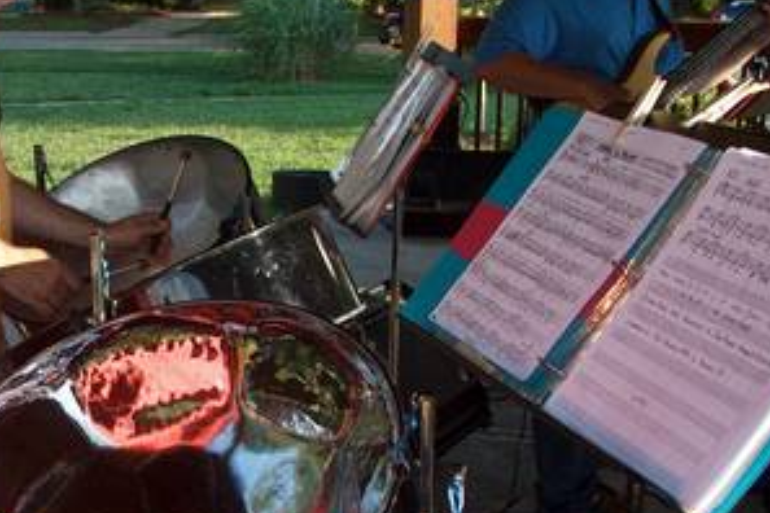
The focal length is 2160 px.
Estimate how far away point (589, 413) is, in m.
1.992
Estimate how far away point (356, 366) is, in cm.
196.2
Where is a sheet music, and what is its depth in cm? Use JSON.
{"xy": [735, 322], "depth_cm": 188.1}
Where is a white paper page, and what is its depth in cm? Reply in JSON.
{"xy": [563, 242], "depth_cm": 212.0}
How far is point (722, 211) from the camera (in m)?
1.957
